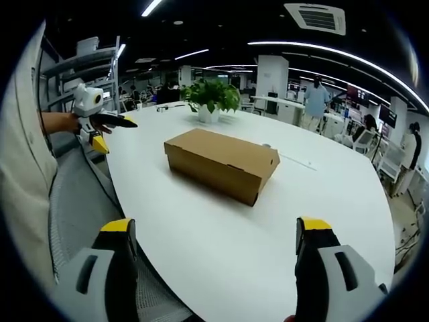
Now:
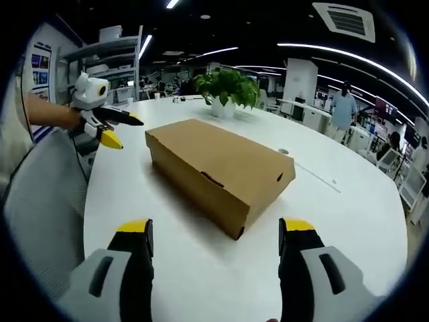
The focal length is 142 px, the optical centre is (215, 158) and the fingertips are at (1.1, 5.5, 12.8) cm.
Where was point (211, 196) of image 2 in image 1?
[232, 179]
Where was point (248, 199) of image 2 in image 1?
[259, 174]
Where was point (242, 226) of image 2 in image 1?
[257, 192]
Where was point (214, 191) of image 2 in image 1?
[236, 174]
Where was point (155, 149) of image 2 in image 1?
[174, 156]
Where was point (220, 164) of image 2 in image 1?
[235, 159]
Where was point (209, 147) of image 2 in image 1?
[223, 150]
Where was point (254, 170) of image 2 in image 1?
[256, 160]
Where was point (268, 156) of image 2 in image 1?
[259, 150]
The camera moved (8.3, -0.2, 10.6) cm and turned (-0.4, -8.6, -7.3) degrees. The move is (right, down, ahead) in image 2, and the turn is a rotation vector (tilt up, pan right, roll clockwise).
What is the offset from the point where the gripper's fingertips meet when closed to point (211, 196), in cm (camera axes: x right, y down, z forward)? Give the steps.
Same point in image 1: (232, 179)
Lens distortion: small
With the camera's turn undone = (232, 179) rotated by (0.4, 8.6, 7.3) degrees = (251, 182)
Parallax in x = 251 - 211 = 40 px
Pixels from centre = 251 - 215 = 36 px
Depth = (focal length * move right - pixels from centre * move ahead) / parallax = (142 * 8.3 - 36 * 10.6) / 40 = (1178.6 - 381.6) / 40 = 797 / 40 = 19.9 cm
Right of the camera = (x - centre x) * depth / focal length = (211 - 215) * 19.9 / 142 = -0.6 cm
Down from the camera = (y - centre y) * depth / focal length = (196 - 158) * 19.9 / 142 = 5.3 cm
Offset = (right, down, depth) - fingertips = (-0.6, 5.3, 19.9) - (1.1, 5.5, 12.8) = (-1.7, -0.2, 7.1) cm
Is that point where the fingertips would close? no
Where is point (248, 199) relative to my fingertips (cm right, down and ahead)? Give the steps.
Same point in image 1: (259, 174)
Lens distortion: small
With the camera's turn undone = (259, 174) rotated by (0.4, 8.6, 7.3) degrees = (281, 181)
Parallax in x = 281 - 248 = 33 px
Pixels from centre = 281 - 215 = 66 px
Depth = (focal length * move right - pixels from centre * move ahead) / parallax = (142 * 8.3 - 66 * 10.6) / 33 = (1178.6 - 699.6) / 33 = 479 / 33 = 14.5 cm
Right of the camera ~ 3.5 cm
Down from the camera ~ 4.4 cm
Offset = (right, down, depth) - fingertips = (3.5, 4.4, 14.5) - (1.1, 5.5, 12.8) = (2.4, -1.1, 1.7) cm
Is that point where the fingertips would close? no
